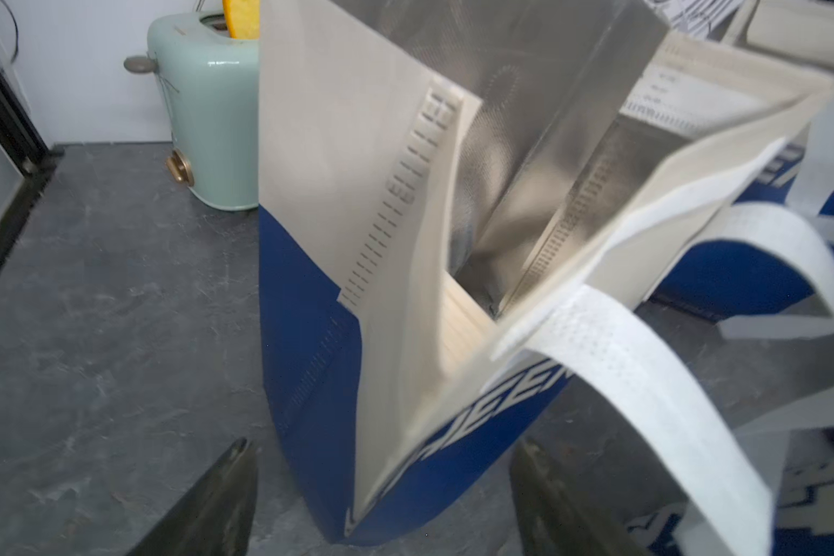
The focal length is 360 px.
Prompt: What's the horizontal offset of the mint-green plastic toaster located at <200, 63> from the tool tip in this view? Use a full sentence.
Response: The lateral offset of the mint-green plastic toaster located at <200, 63> from the gripper fingertips is 15.3 centimetres to the left.

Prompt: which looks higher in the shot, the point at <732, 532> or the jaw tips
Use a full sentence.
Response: The jaw tips are higher in the shot.

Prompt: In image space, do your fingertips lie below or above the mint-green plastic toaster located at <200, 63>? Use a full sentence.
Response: In the picture, the fingertips are below the mint-green plastic toaster located at <200, 63>.

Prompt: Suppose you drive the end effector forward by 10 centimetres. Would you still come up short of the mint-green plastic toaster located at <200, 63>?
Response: Yes

